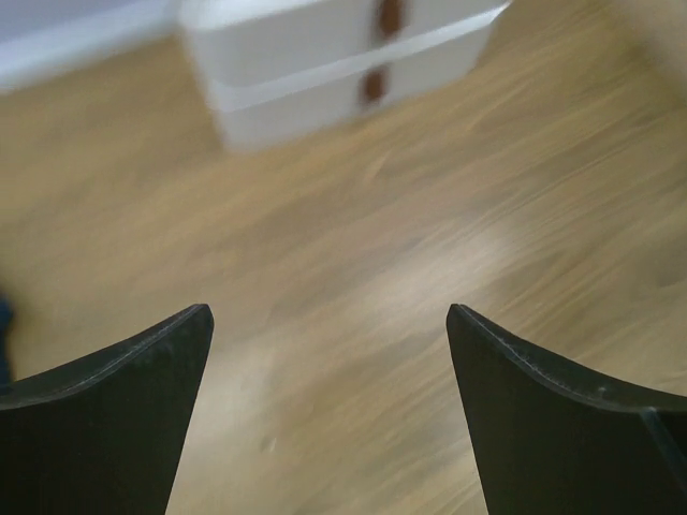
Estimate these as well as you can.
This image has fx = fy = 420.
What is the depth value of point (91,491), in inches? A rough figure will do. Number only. 3
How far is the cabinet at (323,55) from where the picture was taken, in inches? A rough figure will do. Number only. 12
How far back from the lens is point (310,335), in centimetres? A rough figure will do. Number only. 35
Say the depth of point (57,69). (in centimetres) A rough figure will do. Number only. 40
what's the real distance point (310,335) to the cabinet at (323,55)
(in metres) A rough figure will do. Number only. 0.22
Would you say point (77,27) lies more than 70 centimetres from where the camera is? No.
